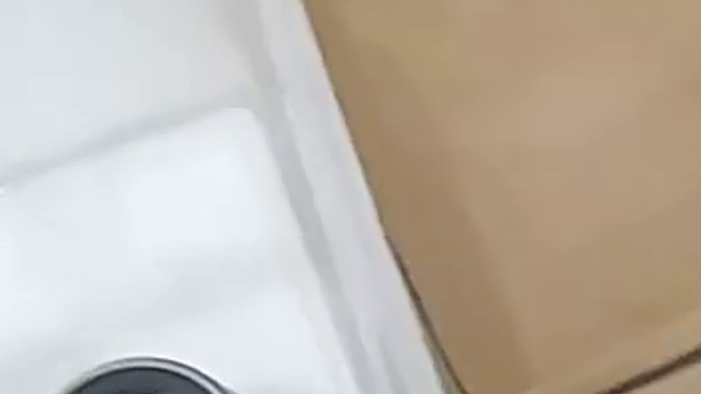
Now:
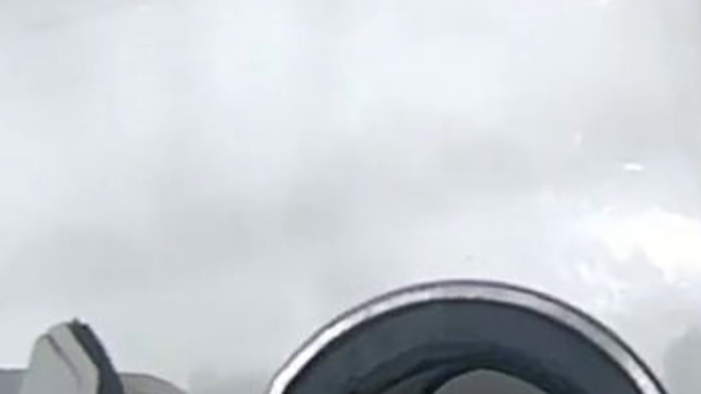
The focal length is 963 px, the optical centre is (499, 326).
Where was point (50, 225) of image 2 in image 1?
out of view
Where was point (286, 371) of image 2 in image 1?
out of view
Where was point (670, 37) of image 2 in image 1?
[261, 208]
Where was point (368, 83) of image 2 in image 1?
[80, 265]
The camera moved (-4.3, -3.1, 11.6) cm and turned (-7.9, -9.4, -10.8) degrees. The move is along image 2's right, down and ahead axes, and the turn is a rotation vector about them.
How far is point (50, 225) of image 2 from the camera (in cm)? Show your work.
Same point in image 1: out of view, so can't triangulate
Depth ≈ 18.0 cm
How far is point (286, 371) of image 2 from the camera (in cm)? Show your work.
Same point in image 1: out of view, so can't triangulate
Depth ≈ 10.6 cm
